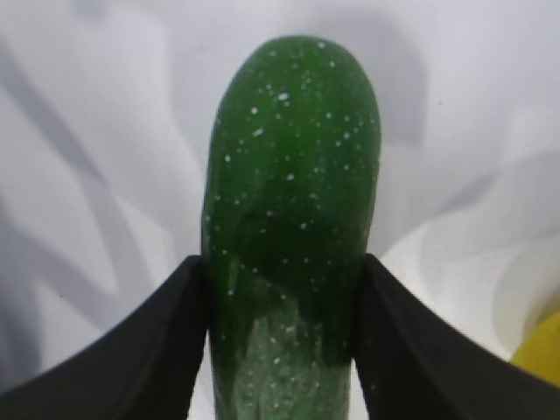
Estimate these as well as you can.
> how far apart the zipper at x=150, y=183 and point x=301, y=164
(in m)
I'd need a view that shows the zipper, and this one doesn't.
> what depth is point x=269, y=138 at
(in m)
0.090 m
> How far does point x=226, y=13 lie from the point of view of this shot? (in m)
0.119 m
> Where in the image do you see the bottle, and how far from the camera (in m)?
There isn't a bottle in this view.
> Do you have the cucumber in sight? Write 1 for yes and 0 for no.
1
